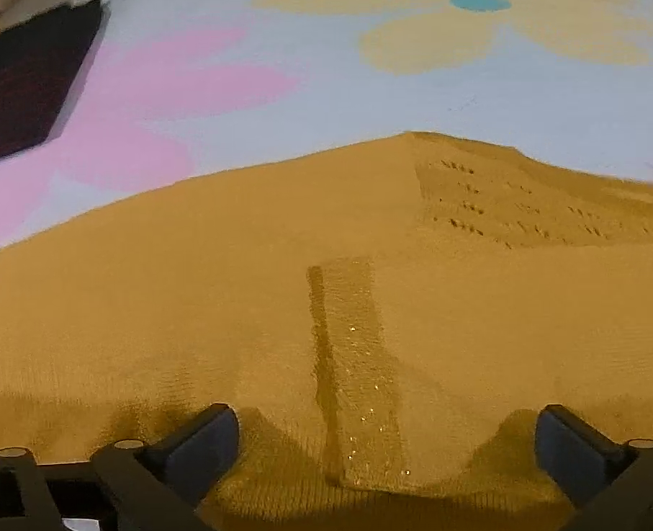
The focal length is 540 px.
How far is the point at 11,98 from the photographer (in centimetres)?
27.8

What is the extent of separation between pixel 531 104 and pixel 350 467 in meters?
0.20

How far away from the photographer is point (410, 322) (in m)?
0.15

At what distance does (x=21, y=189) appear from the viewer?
229 mm

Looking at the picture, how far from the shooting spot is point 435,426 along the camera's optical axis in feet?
0.43

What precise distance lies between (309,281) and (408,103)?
0.12 m

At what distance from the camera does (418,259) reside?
170mm

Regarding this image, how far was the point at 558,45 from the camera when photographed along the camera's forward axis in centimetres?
29.5

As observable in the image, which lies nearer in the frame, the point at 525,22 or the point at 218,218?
the point at 218,218

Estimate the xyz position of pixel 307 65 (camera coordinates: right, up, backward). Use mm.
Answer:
(-13, 112, -285)

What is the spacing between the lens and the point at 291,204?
195 millimetres

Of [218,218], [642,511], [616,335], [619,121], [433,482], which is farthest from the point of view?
[619,121]

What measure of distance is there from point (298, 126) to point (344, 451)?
0.513ft

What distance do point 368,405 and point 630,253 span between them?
0.11 m

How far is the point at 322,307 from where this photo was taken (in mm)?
160

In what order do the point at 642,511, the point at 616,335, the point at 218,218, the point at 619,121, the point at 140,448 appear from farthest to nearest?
1. the point at 619,121
2. the point at 218,218
3. the point at 616,335
4. the point at 140,448
5. the point at 642,511

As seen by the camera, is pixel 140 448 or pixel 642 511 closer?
pixel 642 511

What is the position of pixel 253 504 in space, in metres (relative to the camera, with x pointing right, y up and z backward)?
(-0.019, -0.058, -0.122)

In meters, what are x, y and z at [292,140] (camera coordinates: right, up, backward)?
(-0.015, 0.055, -0.231)

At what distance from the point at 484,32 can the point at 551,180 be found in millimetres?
159

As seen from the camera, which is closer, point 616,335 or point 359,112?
point 616,335

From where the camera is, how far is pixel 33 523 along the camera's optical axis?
2.59 inches

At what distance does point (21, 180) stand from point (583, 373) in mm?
258
